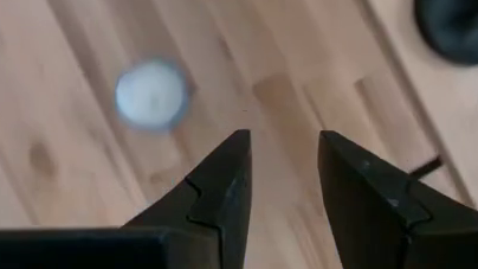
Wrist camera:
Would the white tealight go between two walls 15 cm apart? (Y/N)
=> Y
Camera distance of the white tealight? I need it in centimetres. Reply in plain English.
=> As far as I can tell, the white tealight is 32.9 cm from the camera.
